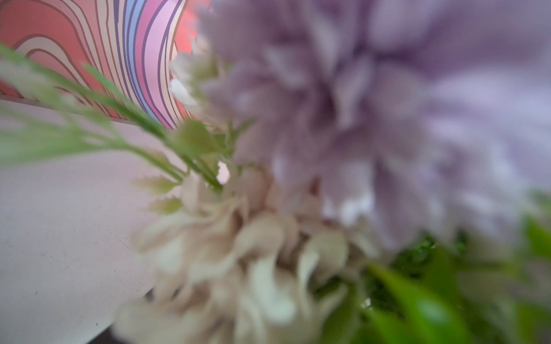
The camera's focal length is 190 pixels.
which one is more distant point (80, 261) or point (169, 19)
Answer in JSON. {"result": "point (169, 19)"}
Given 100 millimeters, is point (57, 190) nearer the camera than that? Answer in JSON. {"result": false}
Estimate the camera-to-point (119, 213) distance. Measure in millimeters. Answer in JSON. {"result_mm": 304}
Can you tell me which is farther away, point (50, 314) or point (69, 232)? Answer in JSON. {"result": "point (69, 232)"}
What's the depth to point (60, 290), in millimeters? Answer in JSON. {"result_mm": 216}
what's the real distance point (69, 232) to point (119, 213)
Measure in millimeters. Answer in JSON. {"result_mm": 57}
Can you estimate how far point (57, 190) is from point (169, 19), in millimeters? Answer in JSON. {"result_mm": 349}
